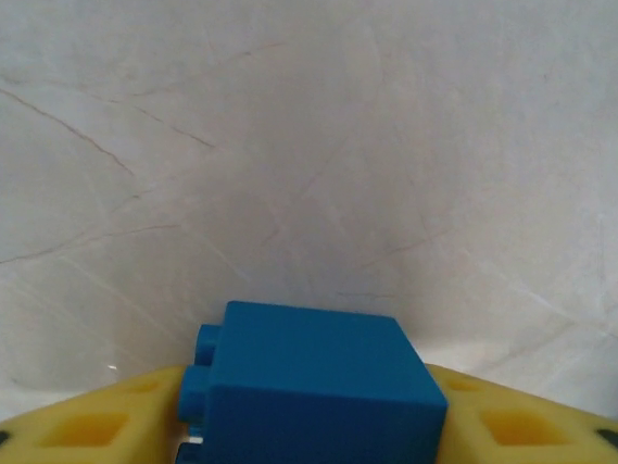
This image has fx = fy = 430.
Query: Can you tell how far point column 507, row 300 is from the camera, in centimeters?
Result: That's 10.3 cm.
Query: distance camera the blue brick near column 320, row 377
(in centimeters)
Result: Looks like 7.1 cm.
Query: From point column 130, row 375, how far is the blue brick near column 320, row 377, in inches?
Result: The distance is about 2.0 in.
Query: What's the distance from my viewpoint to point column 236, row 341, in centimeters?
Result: I'd estimate 7.8 cm.
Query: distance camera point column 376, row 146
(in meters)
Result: Depth: 0.090 m.
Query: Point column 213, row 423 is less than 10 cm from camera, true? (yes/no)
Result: yes
